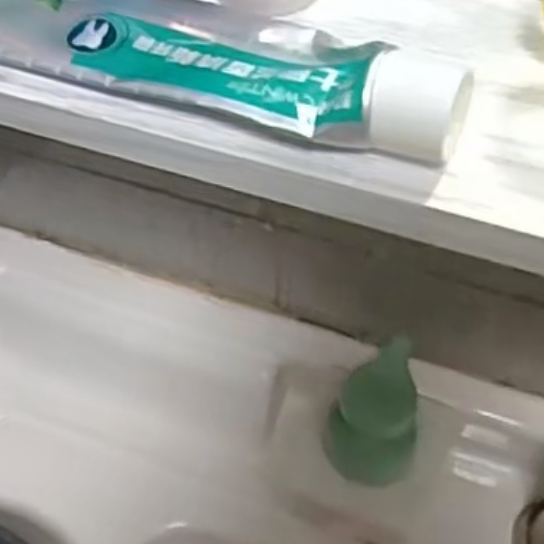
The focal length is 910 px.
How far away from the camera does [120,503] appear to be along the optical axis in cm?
55.8

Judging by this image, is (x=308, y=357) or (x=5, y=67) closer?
(x=5, y=67)

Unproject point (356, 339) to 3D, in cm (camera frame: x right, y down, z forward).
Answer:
(4.9, 3.9, 53.9)

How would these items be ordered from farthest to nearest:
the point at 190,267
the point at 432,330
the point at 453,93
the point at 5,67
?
the point at 190,267, the point at 432,330, the point at 5,67, the point at 453,93

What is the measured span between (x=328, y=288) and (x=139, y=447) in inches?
6.32

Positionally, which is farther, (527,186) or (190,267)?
(190,267)

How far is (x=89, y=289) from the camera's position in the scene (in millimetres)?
576

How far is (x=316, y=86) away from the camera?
236mm

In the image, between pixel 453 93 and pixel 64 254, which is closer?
pixel 453 93

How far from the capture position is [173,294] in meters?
0.570

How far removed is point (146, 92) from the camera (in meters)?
0.243

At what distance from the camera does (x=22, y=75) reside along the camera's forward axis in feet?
0.843

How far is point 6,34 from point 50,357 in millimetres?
349

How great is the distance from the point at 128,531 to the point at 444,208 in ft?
1.252

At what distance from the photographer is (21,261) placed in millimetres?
571

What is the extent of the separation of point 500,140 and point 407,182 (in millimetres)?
28

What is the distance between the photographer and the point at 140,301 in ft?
1.877

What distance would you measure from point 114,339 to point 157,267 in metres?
0.054

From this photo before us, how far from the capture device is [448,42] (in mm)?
263

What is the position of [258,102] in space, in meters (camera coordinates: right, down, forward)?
(-0.003, -0.044, 0.237)

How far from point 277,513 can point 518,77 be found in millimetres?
356

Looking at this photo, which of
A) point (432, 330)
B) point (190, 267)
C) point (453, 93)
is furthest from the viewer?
point (190, 267)

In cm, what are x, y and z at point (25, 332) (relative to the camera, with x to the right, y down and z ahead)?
(-15.8, 3.9, 57.8)
